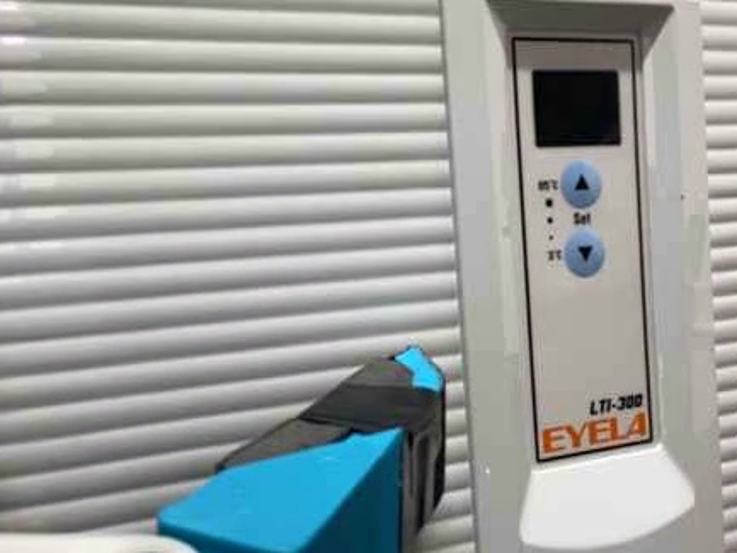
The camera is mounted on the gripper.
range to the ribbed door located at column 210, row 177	7.4 inches.
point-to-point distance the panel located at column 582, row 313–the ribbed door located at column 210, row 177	4.5 inches.
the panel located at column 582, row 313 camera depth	8.8 inches.
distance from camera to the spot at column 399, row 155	8.1 inches.
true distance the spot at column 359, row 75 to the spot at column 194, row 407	3.7 inches.
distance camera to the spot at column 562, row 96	8.7 inches.
